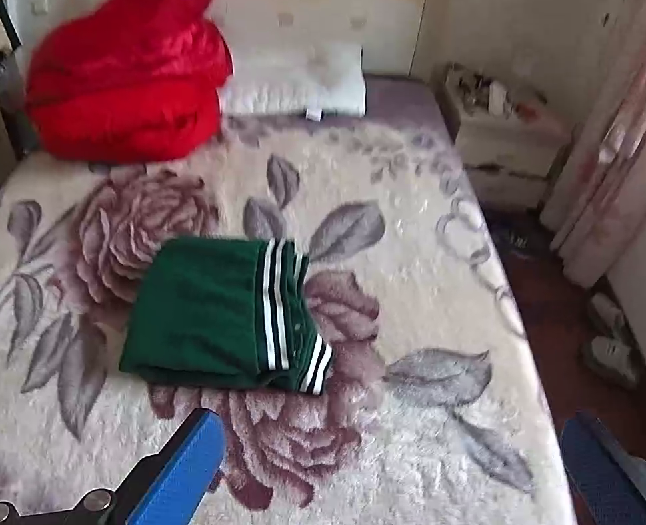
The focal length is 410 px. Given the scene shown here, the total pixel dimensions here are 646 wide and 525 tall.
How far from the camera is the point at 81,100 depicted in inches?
44.21

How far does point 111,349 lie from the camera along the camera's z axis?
0.847 meters

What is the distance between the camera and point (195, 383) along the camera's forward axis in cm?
80.0

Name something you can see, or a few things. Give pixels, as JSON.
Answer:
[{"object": "flowered bed cover", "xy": [415, 443]}, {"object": "red quilt", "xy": [129, 76]}, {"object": "white pillow", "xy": [295, 83]}, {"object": "nightstand", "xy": [505, 146]}]

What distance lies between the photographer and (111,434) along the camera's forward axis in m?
0.703

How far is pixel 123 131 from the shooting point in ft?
3.849

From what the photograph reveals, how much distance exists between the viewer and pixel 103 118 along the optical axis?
44.92 inches

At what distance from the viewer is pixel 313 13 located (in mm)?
1544

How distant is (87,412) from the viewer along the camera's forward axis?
2.403 ft
